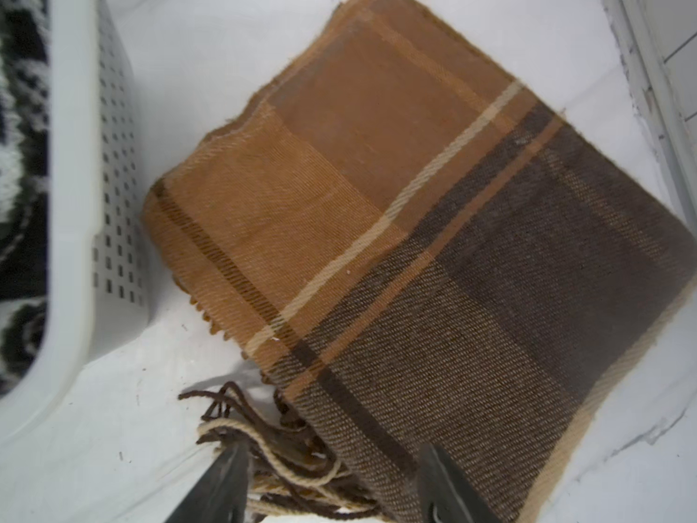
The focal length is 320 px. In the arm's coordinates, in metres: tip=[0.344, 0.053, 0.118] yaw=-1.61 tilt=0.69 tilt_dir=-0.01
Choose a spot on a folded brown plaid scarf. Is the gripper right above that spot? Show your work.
Folded brown plaid scarf: pixel (430, 220)
Going straight down, the gripper lands at: (340, 422)
Offset right in the picture ≈ 0.051 m
Offset up in the picture ≈ 0.101 m
Picture right, in the arm's axes = (cos(yaw), sin(yaw)) = (cos(-1.61), sin(-1.61)) = (-0.039, -0.999)
Picture up, in the arm's axes = (-sin(yaw), cos(yaw)) = (0.999, -0.039)
Move = offset right * picture right + offset up * picture up = 0.051 * (-0.039, -0.999) + 0.101 * (0.999, -0.039) = (0.099, -0.055) m
Target = tip + move = (0.344, 0.053) + (0.099, -0.055) = (0.443, -0.002) m
Distance to move = sqrt(0.099^2 + (-0.055)^2) = 0.113 m
Lined up (within 0.02 m)? 0.113 >= 0.02, so no
